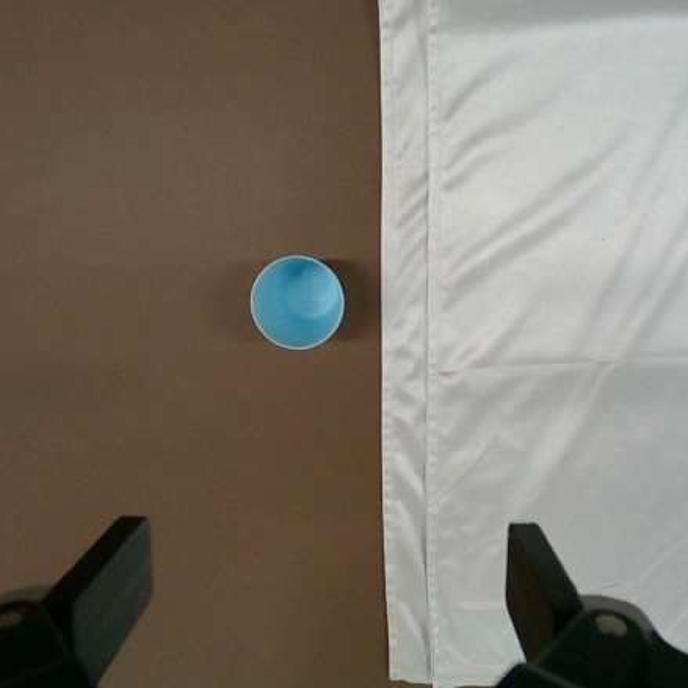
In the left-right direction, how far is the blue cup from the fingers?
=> left by 0.056 m
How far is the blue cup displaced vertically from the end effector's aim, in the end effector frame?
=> up by 0.044 m
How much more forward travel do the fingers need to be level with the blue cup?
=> 0.414 m
